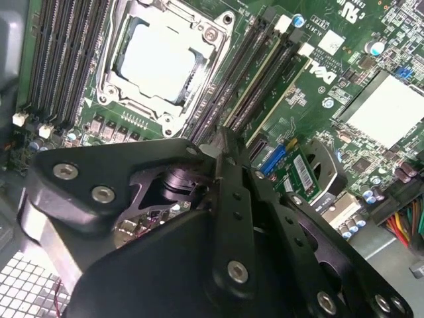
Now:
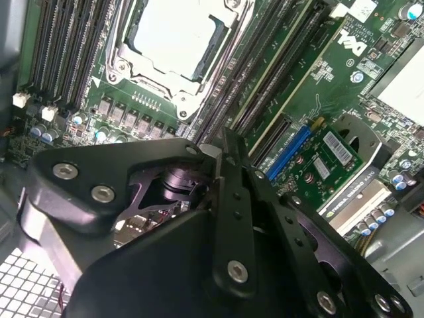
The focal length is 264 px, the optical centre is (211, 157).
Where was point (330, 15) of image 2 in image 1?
[298, 52]
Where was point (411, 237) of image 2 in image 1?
[379, 247]
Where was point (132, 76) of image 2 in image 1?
[120, 99]
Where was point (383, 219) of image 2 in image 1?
[356, 229]
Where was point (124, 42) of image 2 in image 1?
[112, 69]
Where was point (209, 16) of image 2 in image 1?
[189, 48]
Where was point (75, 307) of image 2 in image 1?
on the gripper
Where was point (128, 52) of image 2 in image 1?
[116, 79]
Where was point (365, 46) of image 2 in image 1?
[335, 75]
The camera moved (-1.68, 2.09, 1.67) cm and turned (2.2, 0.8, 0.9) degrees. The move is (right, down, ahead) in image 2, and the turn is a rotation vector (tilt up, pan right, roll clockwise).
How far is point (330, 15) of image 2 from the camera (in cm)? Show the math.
Match in image 1: (298, 52)
Lens distortion: small
With the camera's turn undone = (298, 52) rotated by (-2.2, -0.8, -0.9) degrees = (291, 63)
Parallax in y = 63 − 15 = 48 px
Pixels from centre = 63 − 157 = -94 px
Depth = (focal length × move down − pixels from centre × move ahead) / parallax = (264 × 2.09 − (-94) × 1.67) / 48 = (551.76 − (-156.98)) / 48 = 708.74 / 48 = 14.8 cm
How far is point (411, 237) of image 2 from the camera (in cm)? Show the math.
Match in image 1: (379, 247)
Lens distortion: small
With the camera's turn undone = (379, 247) rotated by (-2.2, -0.8, -0.9) degrees = (378, 255)
Parallax in x = 378 − 411 = -33 px
Pixels from centre = 378 − 211 = 167 px
Depth = (focal length × move right − pixels from centre × move ahead) / parallax = (264 × (-1.68) − 167 × 1.67) / (-33) = (-443.52 − 278.89) / (-33) = -722.41 / (-33) = 21.9 cm
